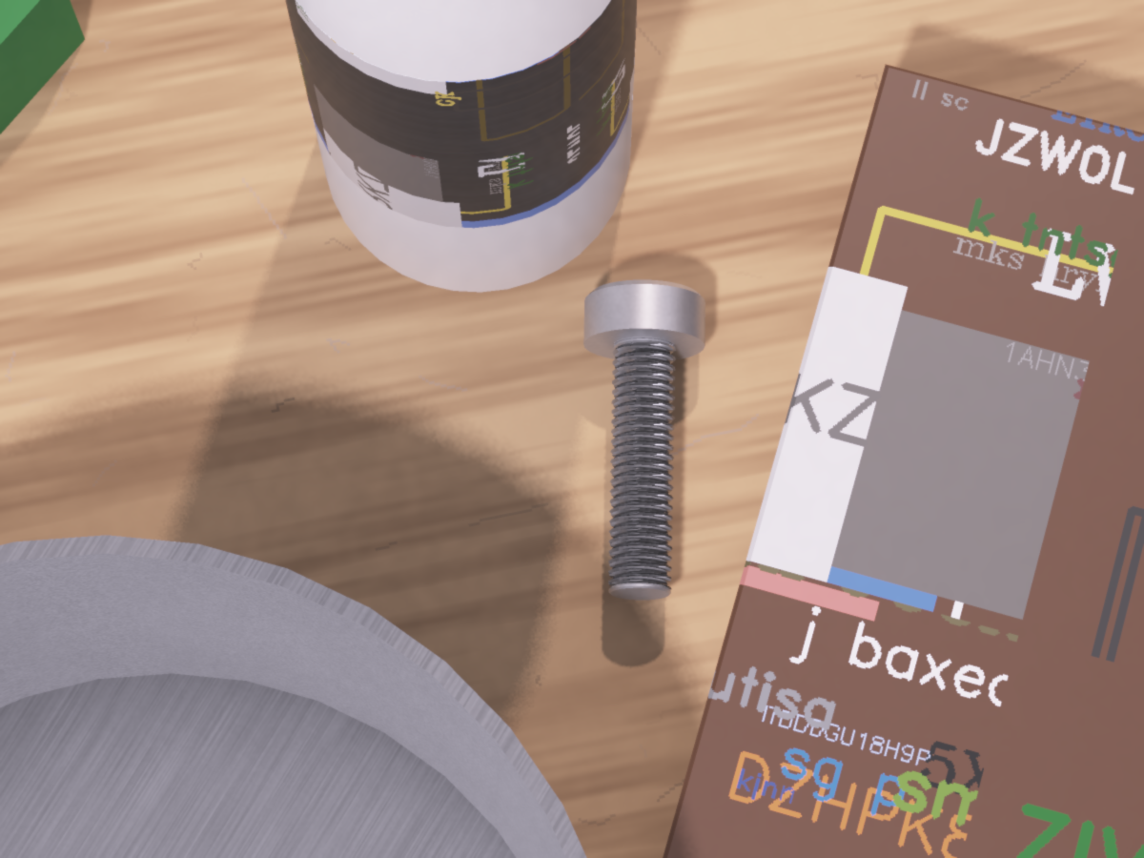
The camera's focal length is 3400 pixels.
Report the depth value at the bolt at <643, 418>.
About 63.1 centimetres.
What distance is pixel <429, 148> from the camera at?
Depth: 57.5 centimetres.
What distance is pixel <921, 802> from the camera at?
Pixel <921, 802> sits about 59.1 centimetres away.
